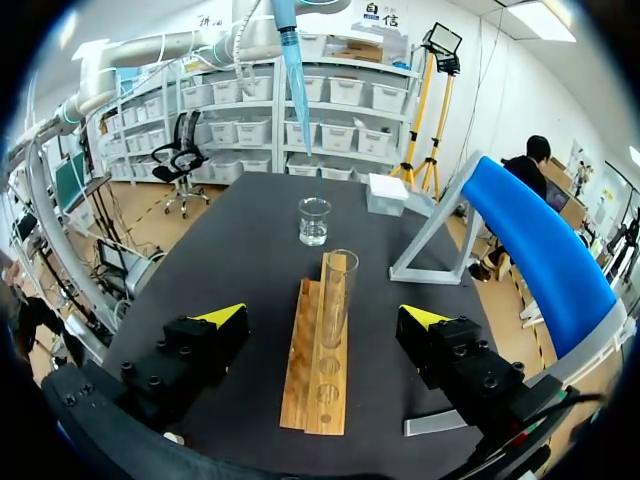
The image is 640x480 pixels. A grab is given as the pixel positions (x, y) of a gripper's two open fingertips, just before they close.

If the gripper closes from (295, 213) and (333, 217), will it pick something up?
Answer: Yes

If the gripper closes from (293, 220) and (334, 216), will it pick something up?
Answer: Yes

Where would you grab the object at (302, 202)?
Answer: [[293, 217], [333, 219]]

